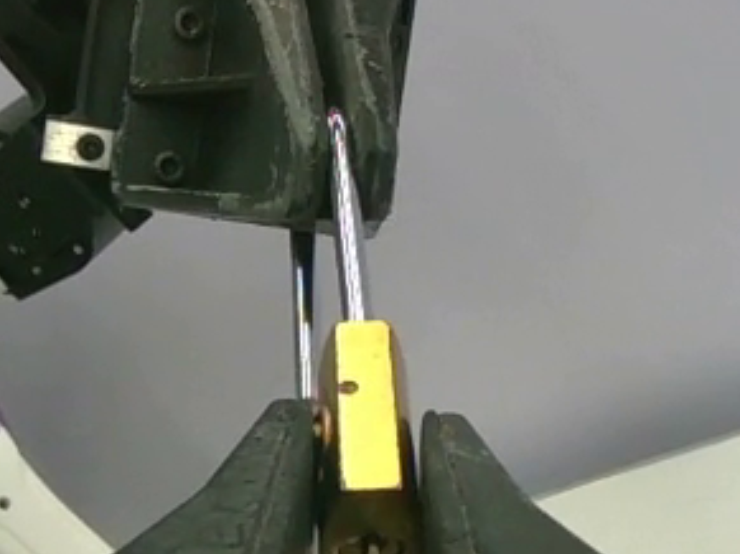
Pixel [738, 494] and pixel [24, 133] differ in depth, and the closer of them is pixel [24, 133].
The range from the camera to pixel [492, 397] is 34 inches.
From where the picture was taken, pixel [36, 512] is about 22 inches away.
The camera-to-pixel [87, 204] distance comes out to 14 inches.
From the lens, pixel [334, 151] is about 7 inches away.
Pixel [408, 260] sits 32 inches from the camera.
